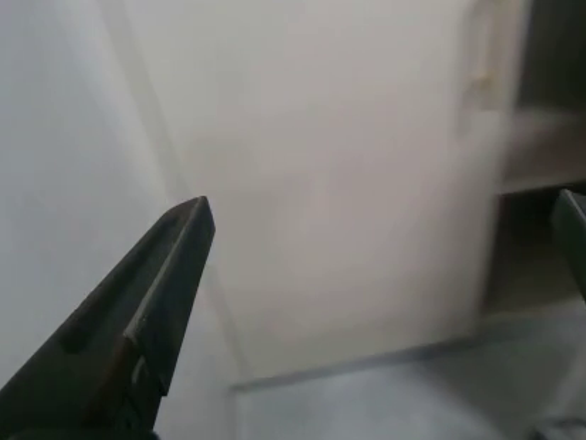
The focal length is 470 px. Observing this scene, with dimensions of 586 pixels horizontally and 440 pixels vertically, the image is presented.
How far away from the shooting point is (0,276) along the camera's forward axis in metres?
0.260

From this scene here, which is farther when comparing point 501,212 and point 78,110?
point 501,212

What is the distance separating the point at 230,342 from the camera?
0.709 meters

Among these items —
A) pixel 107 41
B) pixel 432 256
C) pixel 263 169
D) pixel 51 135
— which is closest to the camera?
pixel 51 135

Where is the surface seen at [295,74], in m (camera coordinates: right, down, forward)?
(0.004, -0.144, 0.461)

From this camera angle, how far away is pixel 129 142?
0.483 m

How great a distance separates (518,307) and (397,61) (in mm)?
541

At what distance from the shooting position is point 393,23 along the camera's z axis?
0.440 meters

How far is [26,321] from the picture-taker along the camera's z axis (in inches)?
10.79

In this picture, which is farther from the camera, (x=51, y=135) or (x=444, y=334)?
(x=444, y=334)

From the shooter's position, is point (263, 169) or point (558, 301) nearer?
point (263, 169)

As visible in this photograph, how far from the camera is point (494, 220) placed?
2.047 ft

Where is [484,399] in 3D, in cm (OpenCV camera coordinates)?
(34.6, 32.5, 78.8)

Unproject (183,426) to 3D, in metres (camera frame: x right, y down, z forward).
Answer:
(-0.119, 0.229, 0.522)

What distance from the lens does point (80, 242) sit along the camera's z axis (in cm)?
35.1

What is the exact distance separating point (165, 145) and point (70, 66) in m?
0.133

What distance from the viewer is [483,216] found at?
613mm

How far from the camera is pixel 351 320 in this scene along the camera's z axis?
2.354 feet

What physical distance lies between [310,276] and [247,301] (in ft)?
0.315

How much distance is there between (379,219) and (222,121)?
9.32 inches

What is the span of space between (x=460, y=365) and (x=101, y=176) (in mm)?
723

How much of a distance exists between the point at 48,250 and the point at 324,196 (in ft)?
1.049

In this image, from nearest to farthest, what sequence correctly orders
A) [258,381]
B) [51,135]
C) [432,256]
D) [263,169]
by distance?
1. [51,135]
2. [263,169]
3. [432,256]
4. [258,381]
